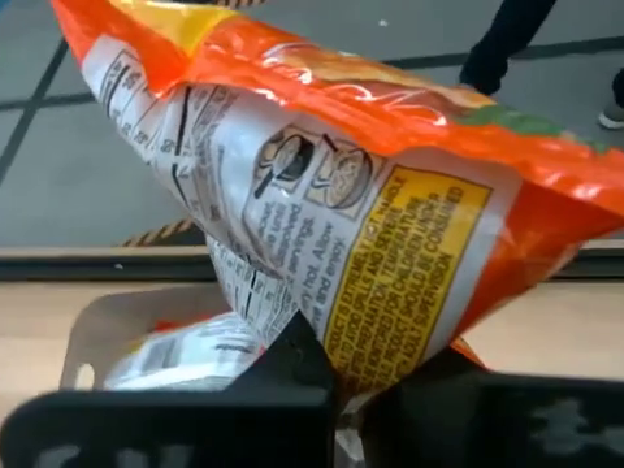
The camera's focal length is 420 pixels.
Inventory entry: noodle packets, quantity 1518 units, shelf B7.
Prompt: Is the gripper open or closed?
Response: Closed on a packet.

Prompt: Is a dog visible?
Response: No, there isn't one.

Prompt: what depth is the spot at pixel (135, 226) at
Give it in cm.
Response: 148 centimeters

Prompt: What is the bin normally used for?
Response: Holding or storing items.

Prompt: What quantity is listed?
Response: 1518 units

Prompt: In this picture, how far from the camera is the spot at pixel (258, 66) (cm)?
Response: 9 centimeters

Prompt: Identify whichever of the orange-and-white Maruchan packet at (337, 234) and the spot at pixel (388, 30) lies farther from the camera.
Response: the spot at pixel (388, 30)

